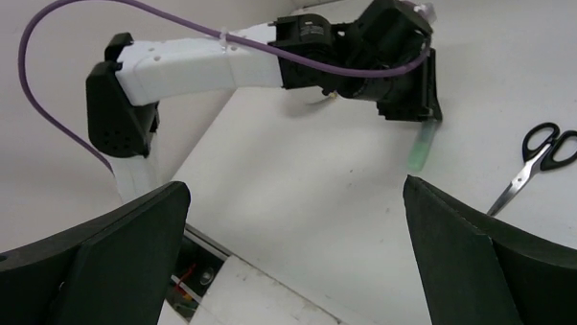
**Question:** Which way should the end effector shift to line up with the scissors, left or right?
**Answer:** Right

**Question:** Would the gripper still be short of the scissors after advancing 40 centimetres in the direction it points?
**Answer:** No

